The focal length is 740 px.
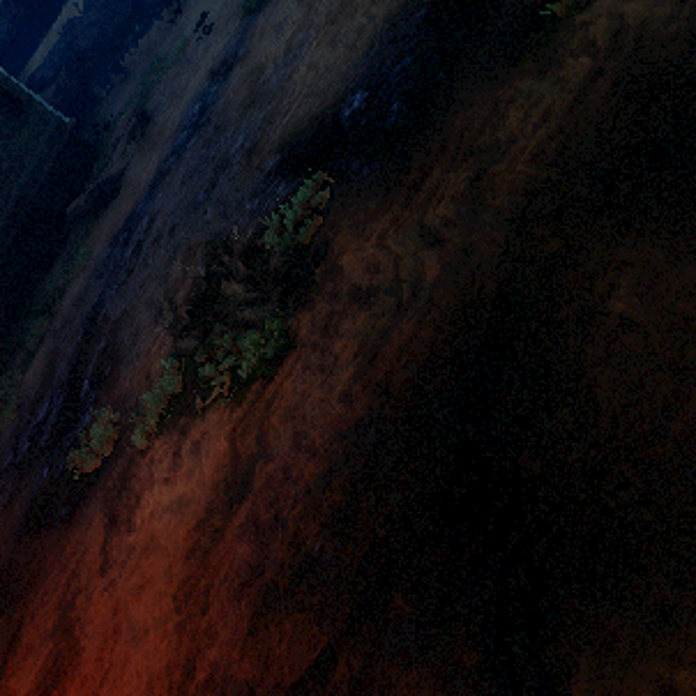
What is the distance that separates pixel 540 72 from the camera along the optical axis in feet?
18.3

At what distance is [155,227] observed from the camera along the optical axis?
11.8 meters

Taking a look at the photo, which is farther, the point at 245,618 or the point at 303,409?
the point at 303,409

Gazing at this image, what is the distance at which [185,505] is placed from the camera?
6.06 meters

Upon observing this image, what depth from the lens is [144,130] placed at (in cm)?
1683

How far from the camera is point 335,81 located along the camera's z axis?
8.69 metres

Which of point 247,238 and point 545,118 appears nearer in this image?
point 545,118

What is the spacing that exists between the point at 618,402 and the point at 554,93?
2.62 meters

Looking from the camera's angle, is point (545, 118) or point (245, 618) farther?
point (545, 118)

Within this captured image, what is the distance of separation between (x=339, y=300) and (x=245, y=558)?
7.10ft

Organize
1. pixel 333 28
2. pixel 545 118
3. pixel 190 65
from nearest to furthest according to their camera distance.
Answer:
pixel 545 118 < pixel 333 28 < pixel 190 65

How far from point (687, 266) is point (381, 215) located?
2.92 metres

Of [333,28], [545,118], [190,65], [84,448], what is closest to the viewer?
[545,118]

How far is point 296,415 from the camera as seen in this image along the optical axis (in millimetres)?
5543

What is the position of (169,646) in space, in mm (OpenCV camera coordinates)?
(-1307, 2182, 5079)

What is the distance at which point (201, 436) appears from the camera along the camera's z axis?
6564 mm

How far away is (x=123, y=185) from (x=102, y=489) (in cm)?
945

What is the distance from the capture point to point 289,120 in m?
9.19

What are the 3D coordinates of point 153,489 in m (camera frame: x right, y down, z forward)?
(-1.81, 1.33, 6.63)

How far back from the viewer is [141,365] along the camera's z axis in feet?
28.9

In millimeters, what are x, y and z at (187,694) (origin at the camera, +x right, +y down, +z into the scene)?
(-1068, 2307, 4591)

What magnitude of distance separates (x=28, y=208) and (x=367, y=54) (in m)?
12.3

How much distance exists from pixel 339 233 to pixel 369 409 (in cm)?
217
